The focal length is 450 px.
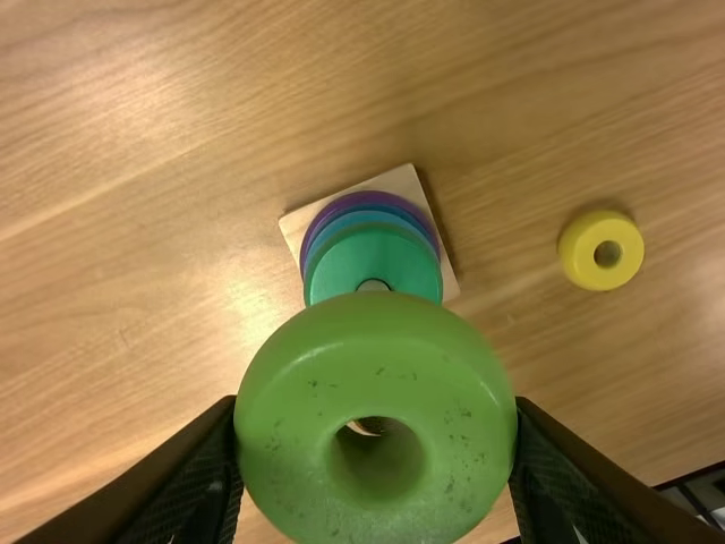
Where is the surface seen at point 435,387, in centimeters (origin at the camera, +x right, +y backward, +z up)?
(1.2, -7.8, -2.1)

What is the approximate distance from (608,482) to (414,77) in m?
0.242

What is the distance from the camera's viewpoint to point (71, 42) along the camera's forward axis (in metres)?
0.247

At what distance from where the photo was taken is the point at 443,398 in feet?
0.257

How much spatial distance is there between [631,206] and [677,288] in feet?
0.218

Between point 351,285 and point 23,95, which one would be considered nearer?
point 351,285

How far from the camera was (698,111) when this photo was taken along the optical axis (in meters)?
0.265

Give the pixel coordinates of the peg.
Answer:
[372, 286]

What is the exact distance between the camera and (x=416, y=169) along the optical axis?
0.269 meters

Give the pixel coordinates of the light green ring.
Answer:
[453,391]

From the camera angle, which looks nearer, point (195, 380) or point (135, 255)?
point (135, 255)

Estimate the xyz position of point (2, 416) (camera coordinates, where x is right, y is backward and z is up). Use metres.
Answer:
(-0.248, -0.299, -0.100)

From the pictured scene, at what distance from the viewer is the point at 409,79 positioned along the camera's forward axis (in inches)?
10.10

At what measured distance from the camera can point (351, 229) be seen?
0.189 meters

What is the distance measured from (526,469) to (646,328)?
0.267 metres

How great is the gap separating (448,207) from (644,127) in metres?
0.128

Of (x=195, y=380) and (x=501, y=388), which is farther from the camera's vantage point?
(x=195, y=380)

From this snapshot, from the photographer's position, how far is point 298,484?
8.2 centimetres

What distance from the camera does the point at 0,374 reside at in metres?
0.292
